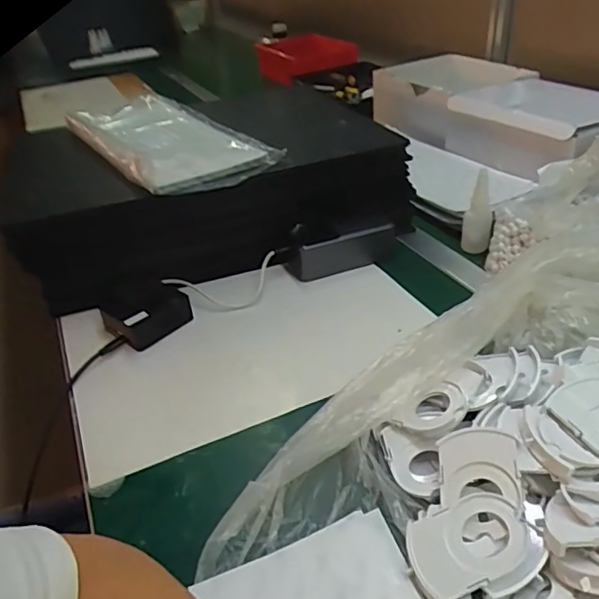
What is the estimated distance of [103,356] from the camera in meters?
0.567

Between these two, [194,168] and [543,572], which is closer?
[543,572]

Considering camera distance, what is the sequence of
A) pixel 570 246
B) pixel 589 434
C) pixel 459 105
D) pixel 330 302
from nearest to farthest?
pixel 589 434
pixel 570 246
pixel 330 302
pixel 459 105

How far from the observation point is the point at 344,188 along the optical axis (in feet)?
2.324

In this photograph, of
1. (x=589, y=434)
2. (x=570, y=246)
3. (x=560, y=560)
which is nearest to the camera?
(x=560, y=560)

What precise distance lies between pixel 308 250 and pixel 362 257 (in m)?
0.078

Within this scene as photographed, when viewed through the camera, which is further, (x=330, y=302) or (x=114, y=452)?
(x=330, y=302)

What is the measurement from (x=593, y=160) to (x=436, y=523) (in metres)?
0.428

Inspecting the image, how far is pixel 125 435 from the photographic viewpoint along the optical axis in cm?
56.2

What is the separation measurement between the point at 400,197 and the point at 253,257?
0.220 m

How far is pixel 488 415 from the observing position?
0.422 m

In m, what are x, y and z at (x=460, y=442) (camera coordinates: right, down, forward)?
(0.118, 0.105, 0.403)

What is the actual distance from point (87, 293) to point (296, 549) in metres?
0.350

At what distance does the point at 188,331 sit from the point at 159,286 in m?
0.060

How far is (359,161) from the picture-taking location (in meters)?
0.689

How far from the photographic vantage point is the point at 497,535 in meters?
0.359

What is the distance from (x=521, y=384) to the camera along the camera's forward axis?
1.427ft

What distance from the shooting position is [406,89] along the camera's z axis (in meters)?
1.030

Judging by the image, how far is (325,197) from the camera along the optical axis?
706 millimetres

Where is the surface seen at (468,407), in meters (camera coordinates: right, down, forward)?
(0.133, 0.085, 0.434)

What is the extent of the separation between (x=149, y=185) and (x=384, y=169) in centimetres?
29.9

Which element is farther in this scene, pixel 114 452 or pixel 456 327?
pixel 114 452

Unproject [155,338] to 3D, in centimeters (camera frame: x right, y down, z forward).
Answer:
(-15.3, 4.1, 58.8)
